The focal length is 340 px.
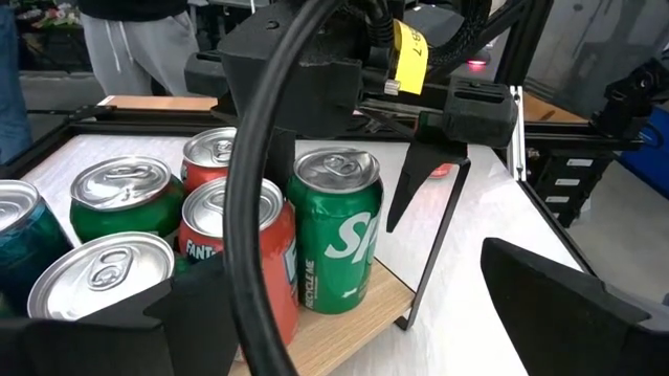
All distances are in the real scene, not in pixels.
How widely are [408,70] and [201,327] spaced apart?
0.109m

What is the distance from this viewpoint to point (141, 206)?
0.186 metres

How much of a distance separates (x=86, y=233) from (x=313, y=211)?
123mm

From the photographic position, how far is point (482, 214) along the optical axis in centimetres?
44.7

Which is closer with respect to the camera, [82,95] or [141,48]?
[141,48]

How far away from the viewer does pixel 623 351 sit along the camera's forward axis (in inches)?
2.25

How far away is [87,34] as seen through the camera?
1.231 meters

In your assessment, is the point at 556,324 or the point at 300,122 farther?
the point at 300,122

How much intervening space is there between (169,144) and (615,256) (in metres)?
1.840

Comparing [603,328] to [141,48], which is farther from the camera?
[141,48]

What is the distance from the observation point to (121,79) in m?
1.304

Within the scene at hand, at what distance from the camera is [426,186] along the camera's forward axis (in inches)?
19.19

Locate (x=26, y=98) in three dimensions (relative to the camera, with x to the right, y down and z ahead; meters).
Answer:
(-2.376, -0.686, 2.622)

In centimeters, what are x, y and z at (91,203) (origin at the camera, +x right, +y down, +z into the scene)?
(-12.9, 0.8, 18.0)

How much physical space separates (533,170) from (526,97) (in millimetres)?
540

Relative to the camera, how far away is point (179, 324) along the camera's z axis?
63 mm

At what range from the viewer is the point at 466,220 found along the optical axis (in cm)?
43.5

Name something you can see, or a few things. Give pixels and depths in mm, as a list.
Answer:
- shelf (363, 307): 274 mm
